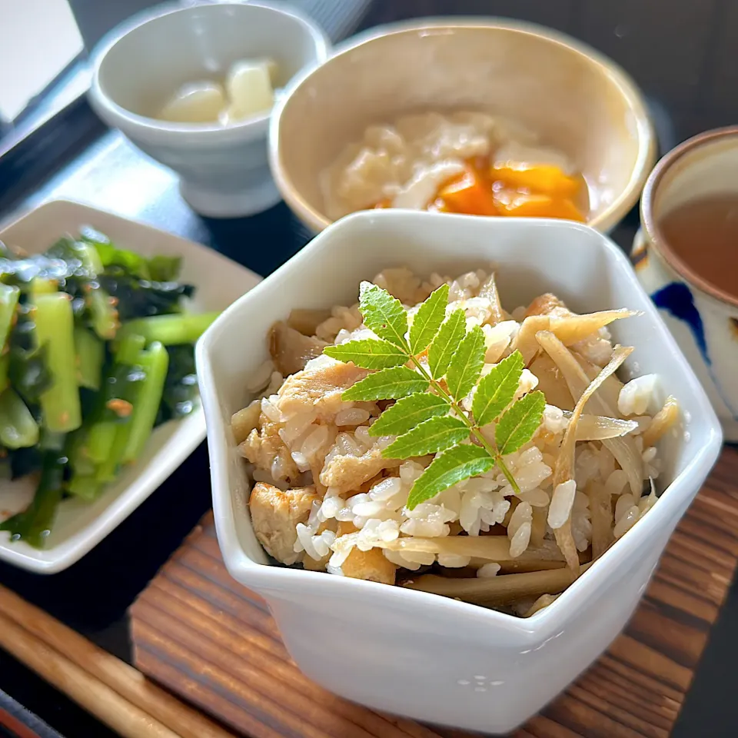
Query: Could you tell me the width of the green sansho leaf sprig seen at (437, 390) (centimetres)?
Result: Something like 3.5 cm.
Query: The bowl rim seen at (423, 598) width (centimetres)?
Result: Best guess: 9.8 cm.
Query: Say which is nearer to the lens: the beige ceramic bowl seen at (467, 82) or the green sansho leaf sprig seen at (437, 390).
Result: Closer: the green sansho leaf sprig
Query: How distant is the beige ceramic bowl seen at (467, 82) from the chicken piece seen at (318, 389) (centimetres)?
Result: Roughly 20.1 cm.
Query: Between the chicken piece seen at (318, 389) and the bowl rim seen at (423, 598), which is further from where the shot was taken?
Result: The chicken piece.
